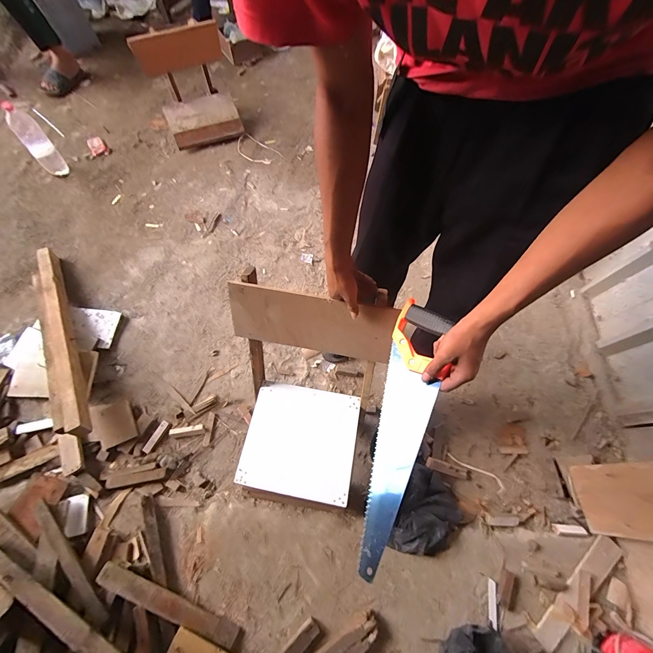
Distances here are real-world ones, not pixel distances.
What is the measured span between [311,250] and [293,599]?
1.192m

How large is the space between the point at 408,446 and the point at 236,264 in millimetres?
1022

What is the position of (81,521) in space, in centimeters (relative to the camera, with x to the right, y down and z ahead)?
(-70.1, 55.6, 86.7)

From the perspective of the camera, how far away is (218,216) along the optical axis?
1.366m

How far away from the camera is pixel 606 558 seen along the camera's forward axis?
0.864m

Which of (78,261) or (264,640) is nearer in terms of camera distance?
(264,640)

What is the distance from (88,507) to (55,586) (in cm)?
17.8

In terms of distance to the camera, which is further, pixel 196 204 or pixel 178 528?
pixel 196 204

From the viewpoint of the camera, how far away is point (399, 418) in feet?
1.652

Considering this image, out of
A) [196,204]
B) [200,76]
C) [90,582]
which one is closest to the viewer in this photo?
[90,582]

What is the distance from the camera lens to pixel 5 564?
0.724 meters

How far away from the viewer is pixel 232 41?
1.814m

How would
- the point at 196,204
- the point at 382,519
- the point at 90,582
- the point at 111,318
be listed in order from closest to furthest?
the point at 382,519, the point at 90,582, the point at 111,318, the point at 196,204

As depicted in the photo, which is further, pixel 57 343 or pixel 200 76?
pixel 200 76

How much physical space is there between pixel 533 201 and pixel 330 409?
26.15 inches

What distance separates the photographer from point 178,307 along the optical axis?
1217 mm

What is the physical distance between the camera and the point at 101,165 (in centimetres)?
147.1

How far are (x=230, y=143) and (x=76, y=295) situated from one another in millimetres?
1024

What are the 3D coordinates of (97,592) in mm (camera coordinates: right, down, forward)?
(-582, 676, 771)

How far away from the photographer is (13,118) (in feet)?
3.923

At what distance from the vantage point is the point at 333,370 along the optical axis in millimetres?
1117

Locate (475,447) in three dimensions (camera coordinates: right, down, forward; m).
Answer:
(0.508, 0.412, 1.037)

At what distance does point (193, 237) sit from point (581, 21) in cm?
139.5
